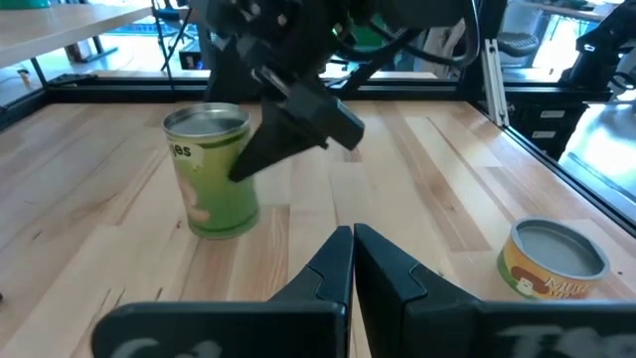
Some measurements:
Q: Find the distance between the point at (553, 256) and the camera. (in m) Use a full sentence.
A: The point at (553, 256) appears at a camera distance of 0.237 meters.
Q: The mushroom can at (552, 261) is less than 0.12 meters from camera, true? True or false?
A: False.
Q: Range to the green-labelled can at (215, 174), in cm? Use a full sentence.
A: Looking through the camera, the green-labelled can at (215, 174) is about 24.6 centimeters away.
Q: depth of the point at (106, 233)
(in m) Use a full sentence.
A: The range from the camera to the point at (106, 233) is 0.282 meters.
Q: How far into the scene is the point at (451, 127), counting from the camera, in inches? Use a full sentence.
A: From the lens, the point at (451, 127) is about 19.2 inches away.
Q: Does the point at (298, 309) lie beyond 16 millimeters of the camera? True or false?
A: True.
